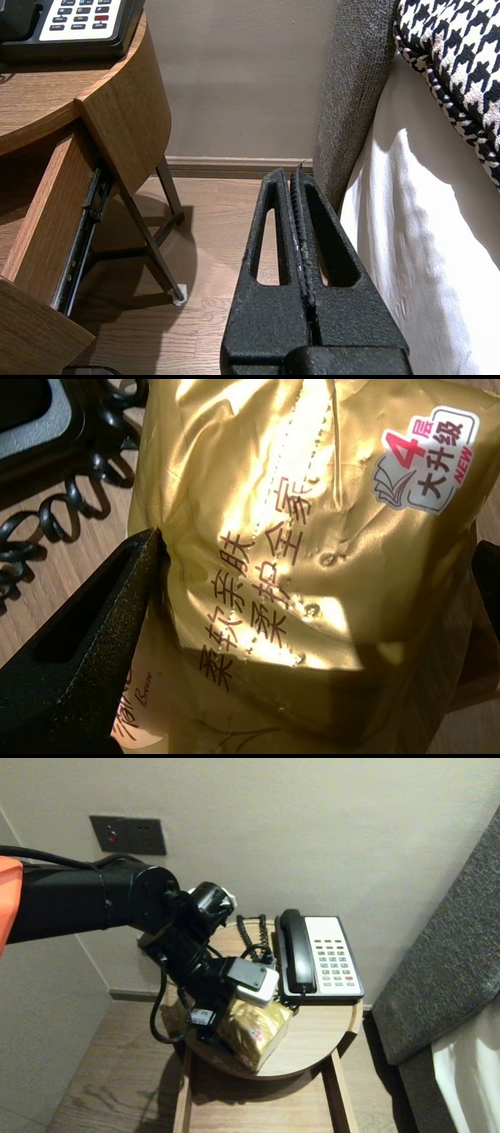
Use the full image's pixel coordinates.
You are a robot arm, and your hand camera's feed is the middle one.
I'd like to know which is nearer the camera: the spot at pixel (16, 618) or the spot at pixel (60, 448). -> the spot at pixel (60, 448)
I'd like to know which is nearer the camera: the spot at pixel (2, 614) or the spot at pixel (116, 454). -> the spot at pixel (116, 454)
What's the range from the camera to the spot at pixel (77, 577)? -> 19.7 cm
